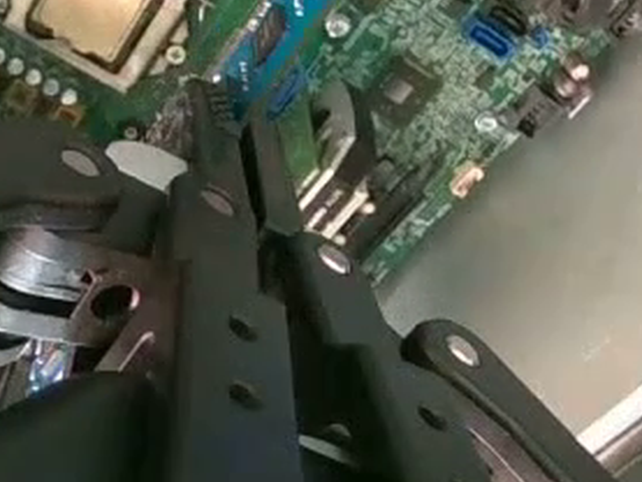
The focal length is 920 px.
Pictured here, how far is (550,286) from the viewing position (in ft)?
1.00

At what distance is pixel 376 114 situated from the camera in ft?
1.12

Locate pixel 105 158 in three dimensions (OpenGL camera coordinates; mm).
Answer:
(-29, 11, -120)

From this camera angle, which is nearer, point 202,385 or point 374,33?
point 202,385

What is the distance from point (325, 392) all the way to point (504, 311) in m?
0.22

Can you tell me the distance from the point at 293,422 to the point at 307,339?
0.03 m

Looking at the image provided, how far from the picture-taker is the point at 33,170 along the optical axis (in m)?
0.11

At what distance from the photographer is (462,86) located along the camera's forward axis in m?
0.34

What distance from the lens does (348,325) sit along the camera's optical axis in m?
0.12

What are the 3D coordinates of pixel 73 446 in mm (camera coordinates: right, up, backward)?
(-22, -18, -79)

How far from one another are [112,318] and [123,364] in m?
0.01

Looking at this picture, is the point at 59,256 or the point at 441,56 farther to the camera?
the point at 441,56

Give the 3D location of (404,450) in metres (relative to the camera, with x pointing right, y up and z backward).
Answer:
(0.008, -0.020, -0.093)

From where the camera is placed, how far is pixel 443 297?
0.35 metres

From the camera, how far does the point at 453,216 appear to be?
1.219 feet

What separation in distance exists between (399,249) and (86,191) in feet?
0.89

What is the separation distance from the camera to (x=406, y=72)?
334 mm

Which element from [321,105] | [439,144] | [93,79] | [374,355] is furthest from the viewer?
[439,144]

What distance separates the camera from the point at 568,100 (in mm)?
332

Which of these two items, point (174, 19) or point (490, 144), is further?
point (490, 144)

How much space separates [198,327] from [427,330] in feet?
0.14

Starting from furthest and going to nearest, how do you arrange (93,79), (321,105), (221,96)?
(93,79), (321,105), (221,96)

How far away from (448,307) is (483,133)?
0.06 meters
